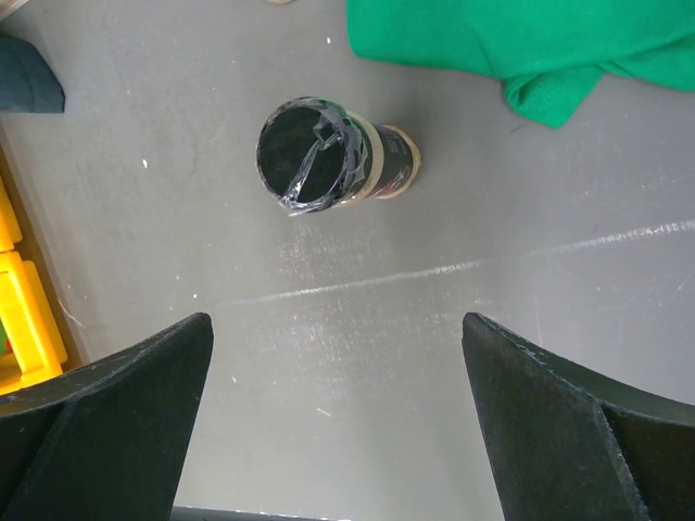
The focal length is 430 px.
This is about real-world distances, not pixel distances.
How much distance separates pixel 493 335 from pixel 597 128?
14.6cm

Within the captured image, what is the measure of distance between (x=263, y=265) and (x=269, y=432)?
0.14 meters

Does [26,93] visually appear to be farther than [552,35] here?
Yes

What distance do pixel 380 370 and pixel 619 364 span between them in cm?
13.7

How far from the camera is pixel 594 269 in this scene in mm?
219

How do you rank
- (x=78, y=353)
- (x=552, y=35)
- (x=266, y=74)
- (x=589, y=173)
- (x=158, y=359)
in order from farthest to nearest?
(x=78, y=353)
(x=266, y=74)
(x=589, y=173)
(x=552, y=35)
(x=158, y=359)

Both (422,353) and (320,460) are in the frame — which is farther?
(320,460)

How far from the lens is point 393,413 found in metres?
0.28

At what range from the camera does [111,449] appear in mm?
87

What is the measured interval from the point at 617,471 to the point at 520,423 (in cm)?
3.6

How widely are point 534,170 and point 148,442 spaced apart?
20.8 centimetres

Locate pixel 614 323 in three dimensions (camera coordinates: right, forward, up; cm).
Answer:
(14.0, 22.1, -3.1)

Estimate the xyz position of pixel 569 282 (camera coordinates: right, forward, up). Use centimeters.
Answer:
(11.8, 22.5, -1.0)

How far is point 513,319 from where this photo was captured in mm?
241

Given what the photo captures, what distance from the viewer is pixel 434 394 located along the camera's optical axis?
271mm

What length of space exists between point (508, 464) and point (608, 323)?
15.3 cm

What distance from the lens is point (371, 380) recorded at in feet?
0.94

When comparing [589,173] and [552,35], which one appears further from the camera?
[589,173]

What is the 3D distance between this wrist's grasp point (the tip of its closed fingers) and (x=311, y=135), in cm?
6.6

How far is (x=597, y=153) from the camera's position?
0.21m

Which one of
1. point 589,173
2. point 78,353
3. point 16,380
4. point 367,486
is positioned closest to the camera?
point 589,173

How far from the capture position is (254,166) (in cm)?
28.4

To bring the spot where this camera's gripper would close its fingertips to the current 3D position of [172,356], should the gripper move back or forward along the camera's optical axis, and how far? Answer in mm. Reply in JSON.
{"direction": "back", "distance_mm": 33}

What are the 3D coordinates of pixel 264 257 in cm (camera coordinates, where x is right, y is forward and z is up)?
(-5.8, 29.7, 0.4)

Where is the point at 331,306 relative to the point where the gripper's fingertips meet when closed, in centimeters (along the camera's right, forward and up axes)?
(-0.7, 13.6, -0.8)

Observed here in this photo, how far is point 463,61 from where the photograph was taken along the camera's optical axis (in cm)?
21.0

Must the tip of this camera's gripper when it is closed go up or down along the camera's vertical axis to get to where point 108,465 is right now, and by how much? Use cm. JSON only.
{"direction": "down", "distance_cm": 2.1}
